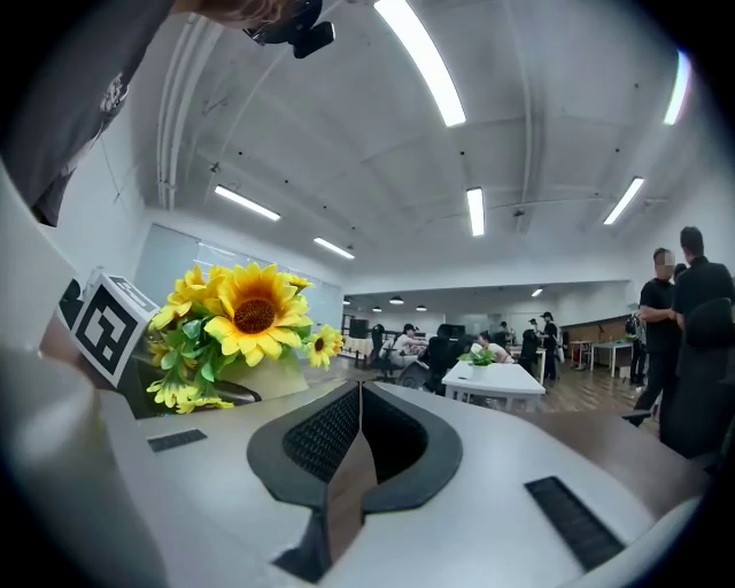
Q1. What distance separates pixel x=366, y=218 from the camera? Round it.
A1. 4.2 meters

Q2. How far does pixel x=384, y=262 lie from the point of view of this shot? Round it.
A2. 5.3 meters

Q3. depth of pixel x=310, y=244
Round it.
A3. 4.9 meters

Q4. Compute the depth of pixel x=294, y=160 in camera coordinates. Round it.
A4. 2.5 meters

